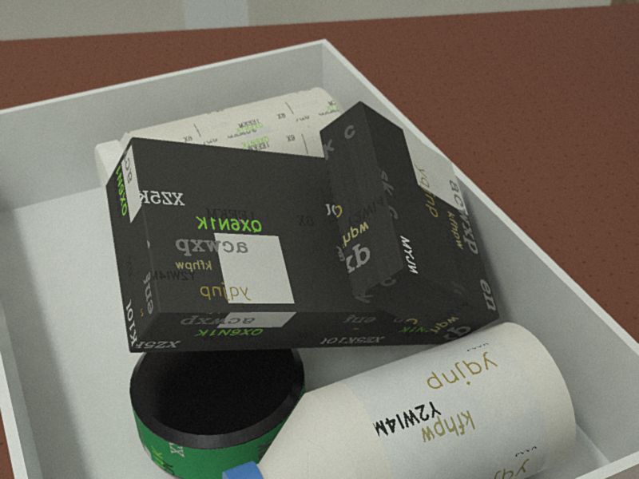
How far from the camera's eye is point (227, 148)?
416mm

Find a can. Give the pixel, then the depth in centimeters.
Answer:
(213, 406), 40.1 centimeters

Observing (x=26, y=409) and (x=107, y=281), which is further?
(x=107, y=281)

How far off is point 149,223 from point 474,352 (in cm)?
15.3

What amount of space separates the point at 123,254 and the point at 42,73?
15.85 inches

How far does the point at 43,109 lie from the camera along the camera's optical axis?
54.9 centimetres

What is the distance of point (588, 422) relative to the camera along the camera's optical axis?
422mm

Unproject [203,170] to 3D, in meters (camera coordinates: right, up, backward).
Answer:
(-0.054, 0.032, -0.402)

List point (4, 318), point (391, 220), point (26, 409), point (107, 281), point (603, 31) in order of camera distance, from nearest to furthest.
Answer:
1. point (391, 220)
2. point (26, 409)
3. point (4, 318)
4. point (107, 281)
5. point (603, 31)

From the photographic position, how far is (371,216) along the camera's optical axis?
0.372m

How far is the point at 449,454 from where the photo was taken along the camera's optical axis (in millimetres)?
353

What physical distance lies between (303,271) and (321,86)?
0.857 ft

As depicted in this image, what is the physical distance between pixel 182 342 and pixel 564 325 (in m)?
0.183

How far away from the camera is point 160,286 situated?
1.176ft

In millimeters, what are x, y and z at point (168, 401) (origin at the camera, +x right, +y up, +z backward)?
(-71, -76, -404)

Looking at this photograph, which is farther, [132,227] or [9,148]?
[9,148]

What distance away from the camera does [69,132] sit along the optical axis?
56.6cm

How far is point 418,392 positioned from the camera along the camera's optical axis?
14.23 inches
